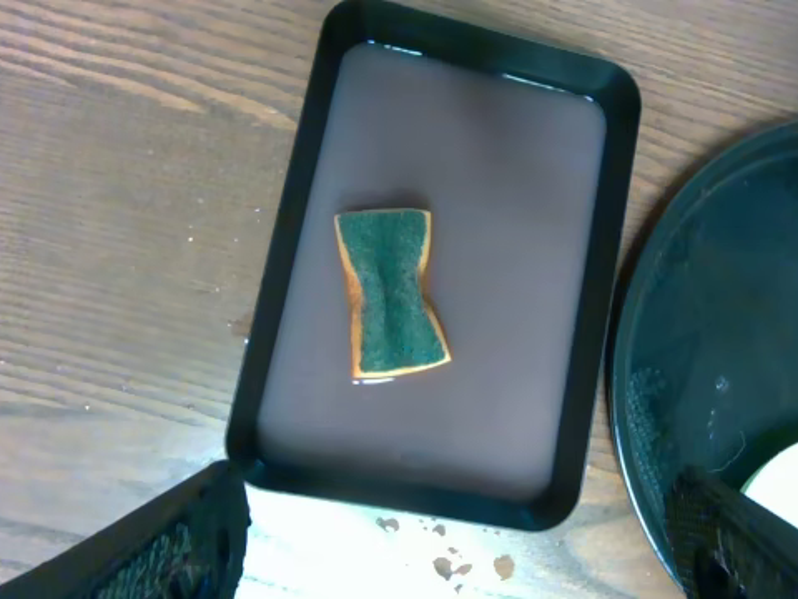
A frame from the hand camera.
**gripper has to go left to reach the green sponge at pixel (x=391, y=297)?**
yes

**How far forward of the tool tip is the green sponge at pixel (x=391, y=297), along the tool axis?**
19.8 cm more.

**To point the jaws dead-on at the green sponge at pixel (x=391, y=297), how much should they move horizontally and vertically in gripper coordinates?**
Move the gripper 3.6 cm left and 5.7 cm down.

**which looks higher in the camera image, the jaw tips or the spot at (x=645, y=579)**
The jaw tips are higher in the camera image.

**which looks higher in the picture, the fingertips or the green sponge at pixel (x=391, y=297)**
The green sponge at pixel (x=391, y=297) is higher in the picture.

